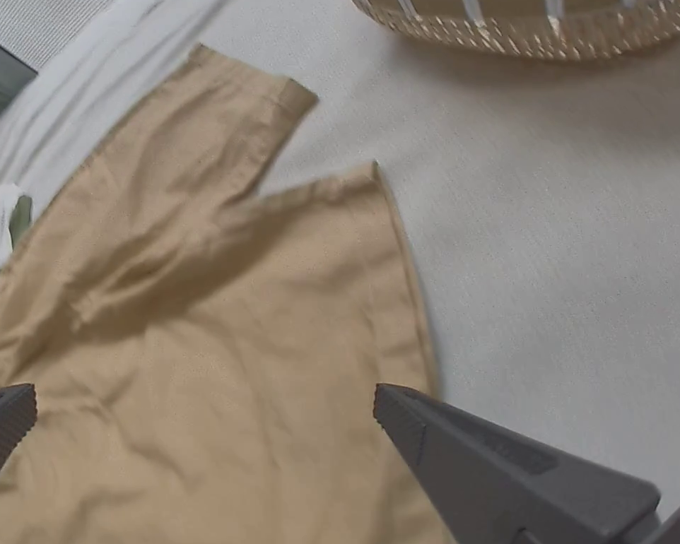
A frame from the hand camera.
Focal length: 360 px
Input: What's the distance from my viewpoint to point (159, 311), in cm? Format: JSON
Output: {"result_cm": 23.8}
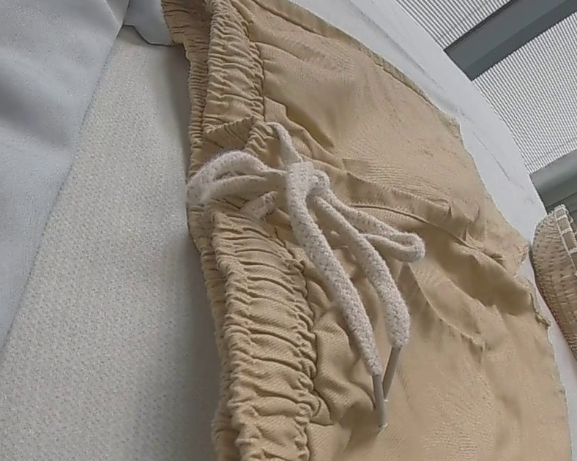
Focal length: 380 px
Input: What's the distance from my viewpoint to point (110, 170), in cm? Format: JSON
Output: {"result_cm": 13.8}
